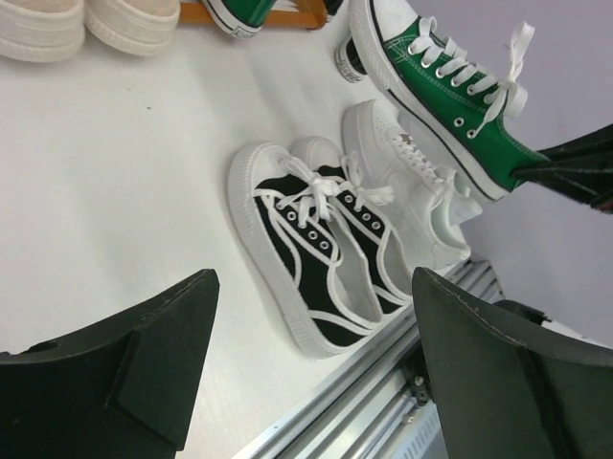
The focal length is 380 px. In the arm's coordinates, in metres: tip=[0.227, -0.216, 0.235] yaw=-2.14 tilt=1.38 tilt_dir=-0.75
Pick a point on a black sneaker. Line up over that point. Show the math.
Black sneaker: at (301, 244)
Spot straight below the gripper: (131, 341)
Error right in the image ≈ 0.124 m
Error up in the image ≈ 0.099 m
Image right, in the arm's axes = (cos(yaw), sin(yaw)) = (cos(-2.14), sin(-2.14)) = (-0.539, -0.842)
Image up, in the arm's axes = (-sin(yaw), cos(yaw)) = (0.842, -0.539)
Move = error right * image right + error up * image up = 0.124 * (-0.539, -0.842) + 0.099 * (0.842, -0.539) = (0.017, -0.158) m
Goal = tip + move = (0.227, -0.216) + (0.017, -0.158) = (0.244, -0.374) m
Distance to move = sqrt(0.017^2 + (-0.158)^2) = 0.159 m
Already lined up (within 0.02 m)? 0.159 >= 0.02, so no
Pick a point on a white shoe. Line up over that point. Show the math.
White shoe: at (435, 244)
Spot straight below the gripper: (131, 341)
Error right in the image ≈ 0.333 m
Error up in the image ≈ 0.150 m
Image right, in the arm's axes = (cos(yaw), sin(yaw)) = (cos(-2.14), sin(-2.14)) = (-0.539, -0.842)
Image up, in the arm's axes = (-sin(yaw), cos(yaw)) = (0.842, -0.539)
Move = error right * image right + error up * image up = 0.333 * (-0.539, -0.842) + 0.150 * (0.842, -0.539) = (-0.053, -0.361) m
Goal = tip + move = (0.227, -0.216) + (-0.053, -0.361) = (0.174, -0.577) m
Distance to move = sqrt((-0.053)^2 + (-0.361)^2) = 0.365 m
Already lined up (within 0.02 m)? 0.365 >= 0.02, so no
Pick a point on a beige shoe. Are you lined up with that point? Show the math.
Beige shoe: at (41, 31)
Spot straight below the gripper: (131, 341)
Error right in the image ≈ -0.121 m
Error up in the image ≈ 0.191 m
Image right, in the arm's axes = (cos(yaw), sin(yaw)) = (cos(-2.14), sin(-2.14)) = (-0.539, -0.842)
Image up, in the arm's axes = (-sin(yaw), cos(yaw)) = (0.842, -0.539)
Move = error right * image right + error up * image up = -0.121 * (-0.539, -0.842) + 0.191 * (0.842, -0.539) = (0.226, -0.001) m
Goal = tip + move = (0.227, -0.216) + (0.226, -0.001) = (0.453, -0.217) m
Distance to move = sqrt(0.226^2 + (-0.001)^2) = 0.226 m
Lined up (within 0.02 m)? 0.226 >= 0.02, so no
